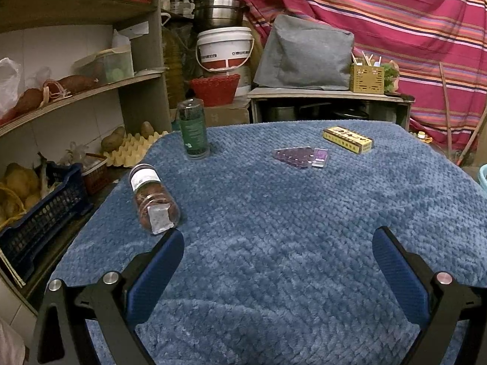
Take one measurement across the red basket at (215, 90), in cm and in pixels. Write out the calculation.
Real size ~ 18.3 cm
Edge pixels: (195, 93), (237, 88)
Size in the image = sqrt((237 - 195)**2 + (93 - 88)**2) = 42 px
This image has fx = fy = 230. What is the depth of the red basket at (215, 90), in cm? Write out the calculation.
Depth = focal length * real size / size in the image = 230 * 18.3 / 42 = 100.2 cm
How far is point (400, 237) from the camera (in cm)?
24.7
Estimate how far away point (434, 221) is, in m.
0.263
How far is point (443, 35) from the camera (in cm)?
106.5
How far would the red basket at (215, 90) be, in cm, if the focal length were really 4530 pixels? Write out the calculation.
Depth = focal length * real size / size in the image = 4530 * 18.3 / 42 = 1973.8 cm
